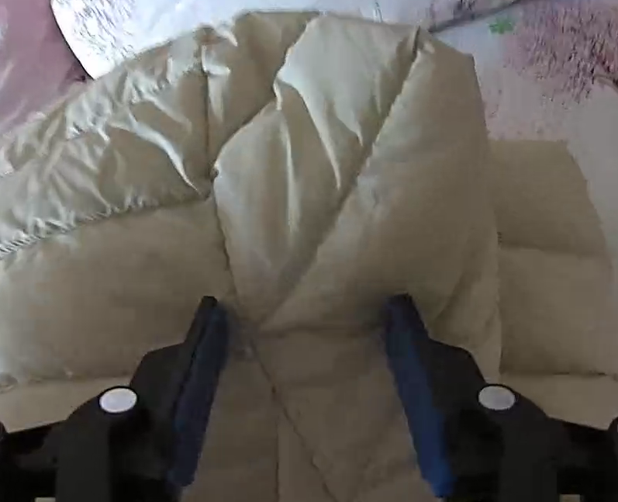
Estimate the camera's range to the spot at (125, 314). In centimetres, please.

Looks like 12.9 cm.

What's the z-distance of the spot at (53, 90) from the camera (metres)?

That's 0.398 m.

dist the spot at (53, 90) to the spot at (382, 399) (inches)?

I get 16.9 in.

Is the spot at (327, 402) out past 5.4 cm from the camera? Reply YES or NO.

YES

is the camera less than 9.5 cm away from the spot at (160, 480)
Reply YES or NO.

YES

